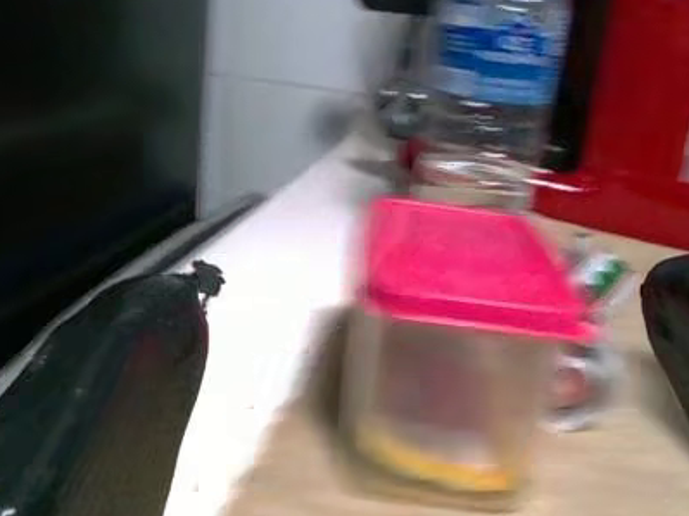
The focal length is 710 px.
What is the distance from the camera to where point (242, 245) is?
1.255 ft

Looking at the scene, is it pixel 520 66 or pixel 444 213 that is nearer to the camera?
pixel 444 213

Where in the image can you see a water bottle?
(498, 42)

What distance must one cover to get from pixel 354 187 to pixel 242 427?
0.29 metres

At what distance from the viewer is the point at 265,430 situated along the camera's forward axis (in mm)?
230

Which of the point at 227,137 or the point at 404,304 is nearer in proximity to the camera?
the point at 404,304

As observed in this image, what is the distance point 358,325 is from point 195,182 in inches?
21.80

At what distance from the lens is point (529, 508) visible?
0.695ft

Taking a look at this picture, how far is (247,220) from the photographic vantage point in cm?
42.5

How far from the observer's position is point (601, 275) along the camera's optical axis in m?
0.29

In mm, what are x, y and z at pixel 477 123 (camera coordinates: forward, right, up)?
(329, 63, 64)

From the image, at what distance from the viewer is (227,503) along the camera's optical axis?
0.658ft

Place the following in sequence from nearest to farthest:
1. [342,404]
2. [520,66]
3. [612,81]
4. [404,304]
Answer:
1. [404,304]
2. [342,404]
3. [520,66]
4. [612,81]

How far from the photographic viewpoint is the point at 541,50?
0.31 meters

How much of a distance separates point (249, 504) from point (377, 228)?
0.09 metres

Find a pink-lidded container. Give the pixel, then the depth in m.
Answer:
(467,349), 0.189 m

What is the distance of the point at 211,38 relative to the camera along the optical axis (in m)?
0.70

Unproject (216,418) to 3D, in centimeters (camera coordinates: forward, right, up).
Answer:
(23.3, -4.1, -5.2)

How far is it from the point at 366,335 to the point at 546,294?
0.165ft
